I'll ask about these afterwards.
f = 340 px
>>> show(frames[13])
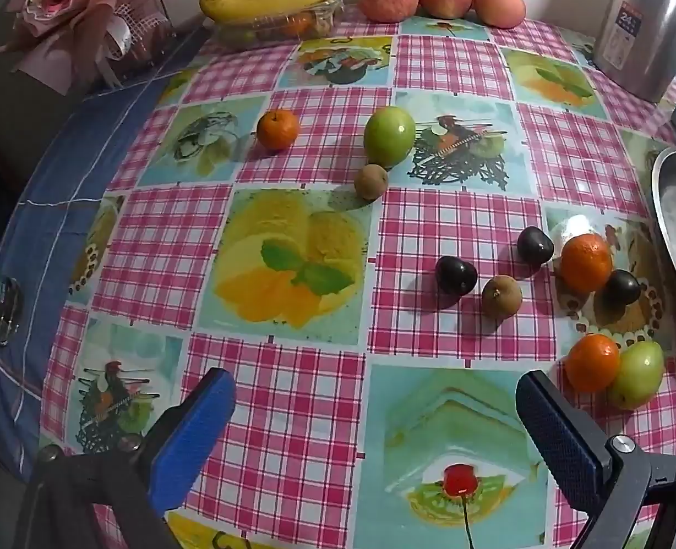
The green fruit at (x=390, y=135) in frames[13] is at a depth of 22.5 cm.
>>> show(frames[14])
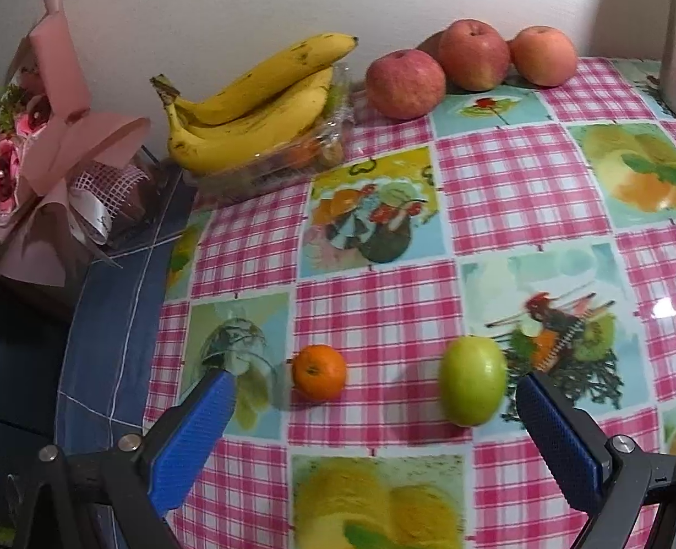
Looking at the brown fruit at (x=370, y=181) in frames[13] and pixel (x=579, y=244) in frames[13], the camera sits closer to pixel (x=579, y=244) in frames[13].
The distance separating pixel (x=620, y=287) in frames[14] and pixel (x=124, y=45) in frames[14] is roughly 57.4 cm.
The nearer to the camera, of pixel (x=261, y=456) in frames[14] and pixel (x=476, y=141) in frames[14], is pixel (x=261, y=456) in frames[14].
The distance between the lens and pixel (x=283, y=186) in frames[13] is 25.8 cm.
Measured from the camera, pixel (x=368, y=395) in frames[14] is 20.8 cm away.
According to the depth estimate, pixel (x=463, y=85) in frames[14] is 29.0 cm from the camera.
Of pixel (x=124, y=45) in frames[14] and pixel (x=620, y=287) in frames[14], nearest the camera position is pixel (x=620, y=287) in frames[14].
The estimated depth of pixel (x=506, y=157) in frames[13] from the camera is 24.3 cm.
